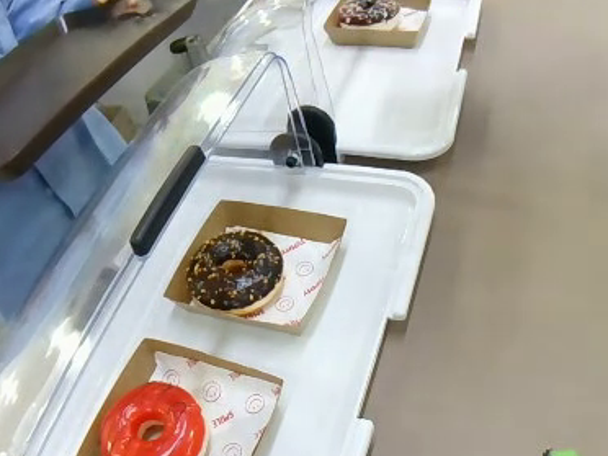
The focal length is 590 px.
Input: how wide is the chocolate donut at (234, 273), more than 5.5 centimeters?
Output: Yes.
Input: Please report the distance between the lens and the chocolate donut at (234, 273). (Unit: centimeters)
Output: 54.7 centimeters.
